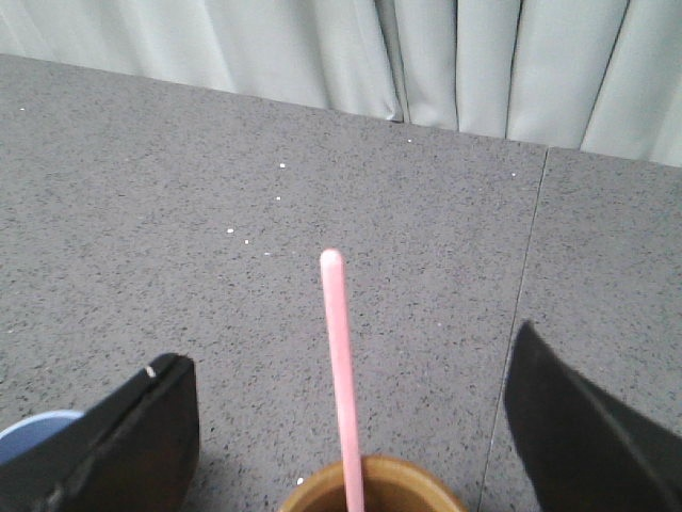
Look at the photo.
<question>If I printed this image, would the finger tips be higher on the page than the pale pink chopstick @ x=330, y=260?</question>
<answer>no</answer>
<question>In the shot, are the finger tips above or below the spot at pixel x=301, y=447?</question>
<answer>above</answer>
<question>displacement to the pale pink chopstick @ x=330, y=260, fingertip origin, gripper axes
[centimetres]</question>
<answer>0.6 left; 0.6 up; 5.9 forward</answer>
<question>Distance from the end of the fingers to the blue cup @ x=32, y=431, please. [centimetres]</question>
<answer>21.2</answer>
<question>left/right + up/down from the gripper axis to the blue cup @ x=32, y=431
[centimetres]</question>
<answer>15.1 left; 10.3 down</answer>
